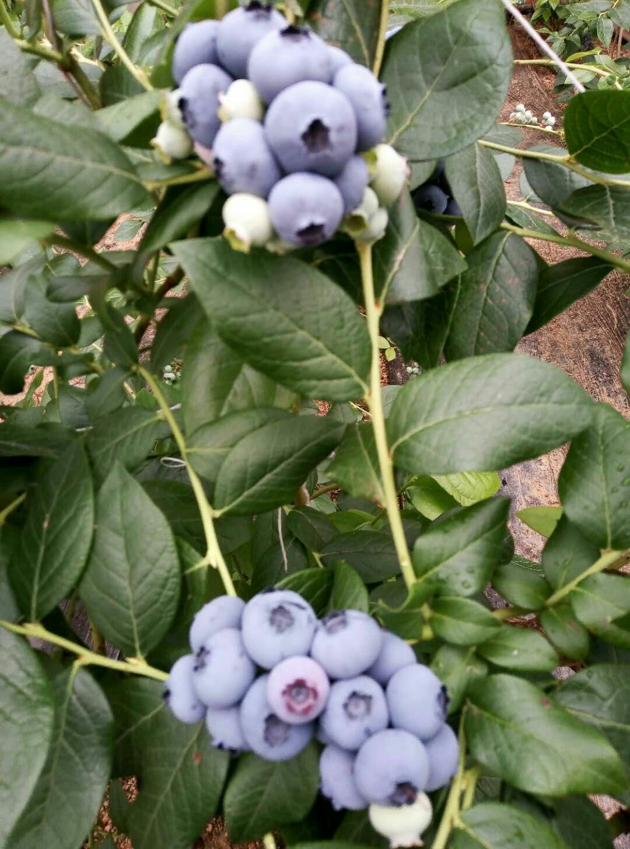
front-most of the green stem seen at (x=380, y=415), the unripe white berry seen at (x=389, y=174)	the unripe white berry
front-most of the green leaf seen at (x=484, y=415), the blueberry seen at (x=311, y=128)	the blueberry
front-most of the point at (x=17, y=478), the cluster of blueberries seen at (x=318, y=696)	the cluster of blueberries seen at (x=318, y=696)
front-most of the point at (x=487, y=238), the point at (x=289, y=640)	the point at (x=289, y=640)
